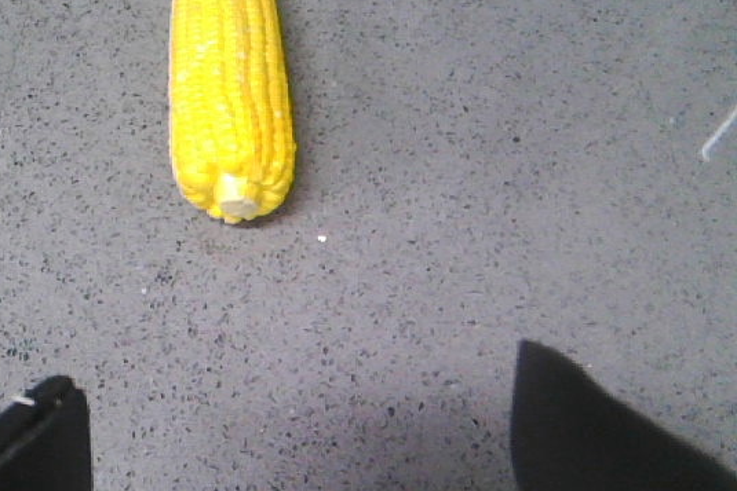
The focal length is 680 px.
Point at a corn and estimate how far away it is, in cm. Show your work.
Pixel: (229, 73)
Edges: (168, 72), (288, 72)
Size in the image = 288 − 168 = 120 px
Physical size ≈ 5.0 cm
Distance from the camera = focal length × physical size ÷ size in the image = 680 × 5.0 ÷ 120 = 28.3 cm
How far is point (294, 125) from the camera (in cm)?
31.4
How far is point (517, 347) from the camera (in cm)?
26.7
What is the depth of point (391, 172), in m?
0.303
